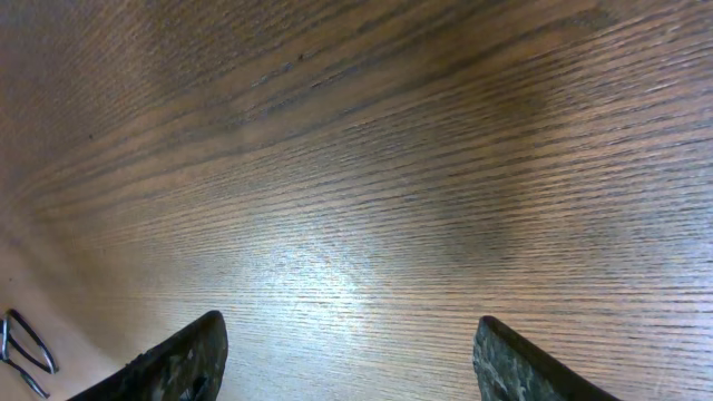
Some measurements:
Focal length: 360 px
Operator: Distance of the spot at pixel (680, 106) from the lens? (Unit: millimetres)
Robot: 74 millimetres
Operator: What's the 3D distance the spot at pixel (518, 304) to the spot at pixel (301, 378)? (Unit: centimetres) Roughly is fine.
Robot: 13 centimetres
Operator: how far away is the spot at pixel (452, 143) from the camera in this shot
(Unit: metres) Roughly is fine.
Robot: 0.10 metres
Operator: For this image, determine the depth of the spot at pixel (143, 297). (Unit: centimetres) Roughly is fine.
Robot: 25 centimetres
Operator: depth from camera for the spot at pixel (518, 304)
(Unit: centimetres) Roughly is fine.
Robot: 11 centimetres
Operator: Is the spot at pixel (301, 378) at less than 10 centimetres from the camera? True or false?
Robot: false
